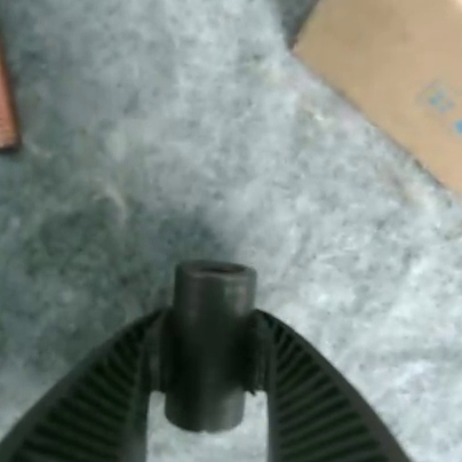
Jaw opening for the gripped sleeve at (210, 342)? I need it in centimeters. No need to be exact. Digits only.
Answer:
2
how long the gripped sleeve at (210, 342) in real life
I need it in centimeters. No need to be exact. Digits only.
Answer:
4
